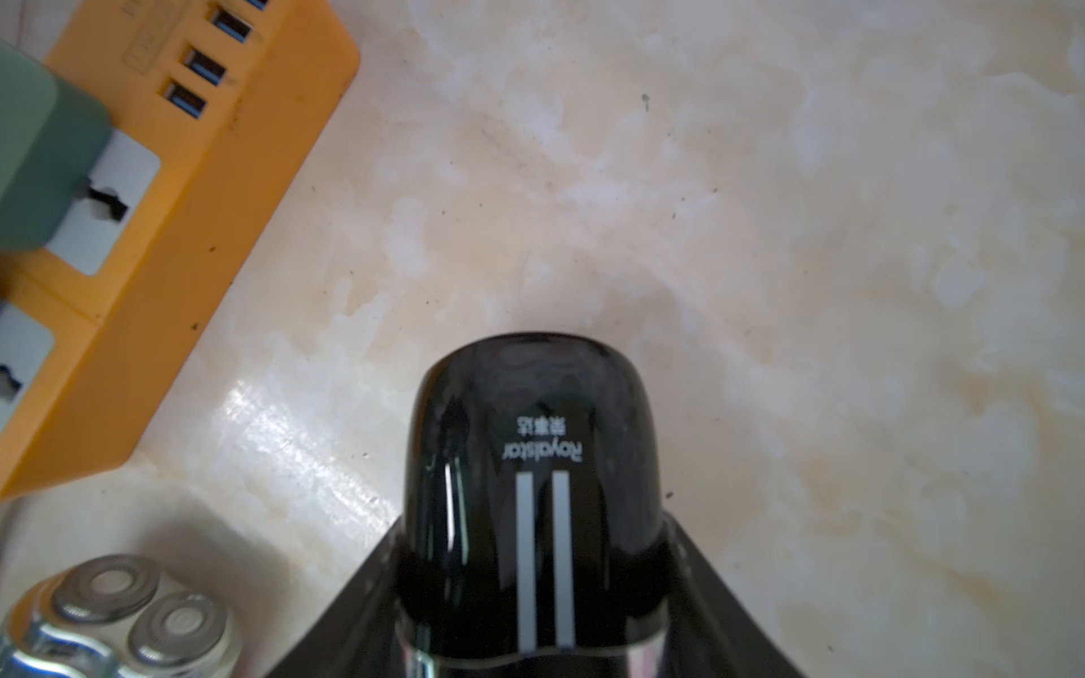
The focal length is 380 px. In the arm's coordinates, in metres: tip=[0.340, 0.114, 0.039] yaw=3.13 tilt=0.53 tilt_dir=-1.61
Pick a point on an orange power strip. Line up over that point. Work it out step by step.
Orange power strip: pixel (220, 81)
Spot straight below the gripper: (530, 497)
Offset right in the image ≈ -0.081 m
Offset up in the image ≈ 0.109 m
Image right, in the arm's axes = (cos(yaw), sin(yaw)) = (cos(3.13), sin(3.13)) = (-1.000, 0.012)
Image up, in the arm's axes = (-sin(yaw), cos(yaw)) = (-0.012, -1.000)
Move = offset right × image right + offset up × image up = -0.081 × (-1.000, 0.012) + 0.109 × (-0.012, -1.000) = (0.080, -0.110) m
New position = tip + move = (0.340, 0.114) + (0.080, -0.110) = (0.420, 0.004) m
Distance to move = √(0.080² + (-0.110)²) = 0.136 m
Lined up before moving (within 0.02 m)? 0.136 ≥ 0.02, so no
